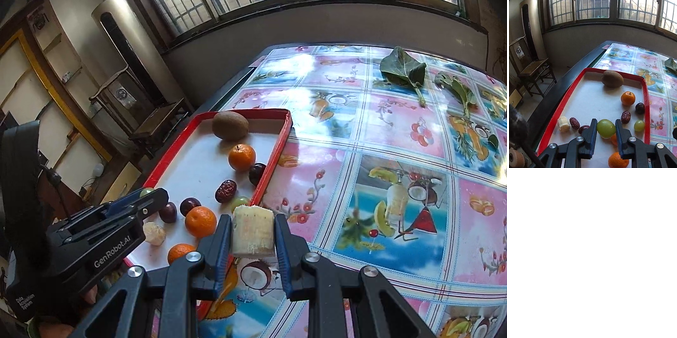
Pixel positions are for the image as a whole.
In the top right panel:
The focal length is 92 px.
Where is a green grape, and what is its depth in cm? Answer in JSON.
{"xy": [606, 128], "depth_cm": 10.9}
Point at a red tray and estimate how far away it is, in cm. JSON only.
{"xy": [646, 92], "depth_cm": 22.8}
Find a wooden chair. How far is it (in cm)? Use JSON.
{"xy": [532, 70], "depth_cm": 86.2}
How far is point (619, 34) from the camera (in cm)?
101.0
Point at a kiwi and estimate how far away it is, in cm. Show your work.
Pixel: (612, 78)
Endpoints: (602, 76), (623, 82)
Size in pixels = sqrt((623 - 602)^2 + (82 - 76)^2) = 22 px
Real size ≈ 6.3 cm
Depth = focal length * real size / size in pixels = 92 * 6.3 / 22 = 26.3 cm
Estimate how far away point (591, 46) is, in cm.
124.0
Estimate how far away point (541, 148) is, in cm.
13.1
